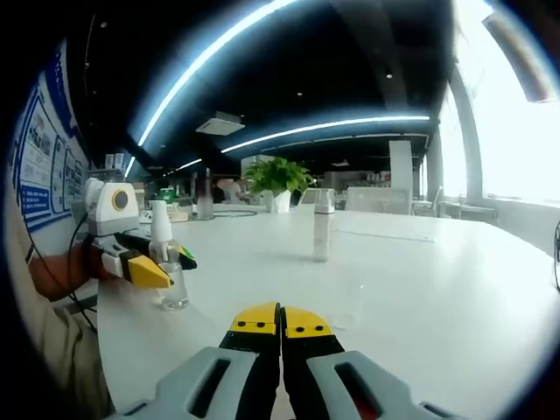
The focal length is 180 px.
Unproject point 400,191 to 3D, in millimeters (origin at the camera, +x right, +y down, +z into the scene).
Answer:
(721, -160, 1030)

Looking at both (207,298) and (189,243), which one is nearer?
(207,298)

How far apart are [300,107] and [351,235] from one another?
3554 mm

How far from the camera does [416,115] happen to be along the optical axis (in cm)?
285.1

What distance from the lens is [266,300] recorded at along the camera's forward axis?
187 mm

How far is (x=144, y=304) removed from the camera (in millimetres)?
143

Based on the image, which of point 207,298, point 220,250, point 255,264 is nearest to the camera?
point 207,298

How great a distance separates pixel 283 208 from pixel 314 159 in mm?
4874

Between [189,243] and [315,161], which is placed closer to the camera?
[189,243]

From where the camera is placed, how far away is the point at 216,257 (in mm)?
320

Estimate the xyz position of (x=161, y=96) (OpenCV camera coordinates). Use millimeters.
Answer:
(-2286, -2163, 2243)

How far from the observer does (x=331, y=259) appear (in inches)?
12.36

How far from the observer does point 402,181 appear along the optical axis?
471.4cm

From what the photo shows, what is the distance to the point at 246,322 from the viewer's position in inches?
3.04

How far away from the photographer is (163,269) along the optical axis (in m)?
0.144

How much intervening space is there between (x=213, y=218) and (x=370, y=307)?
80.5cm

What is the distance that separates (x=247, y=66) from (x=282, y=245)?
2.833 metres

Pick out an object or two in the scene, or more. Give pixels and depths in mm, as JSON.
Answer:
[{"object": "potted plant", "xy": [279, 178], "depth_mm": 949}]
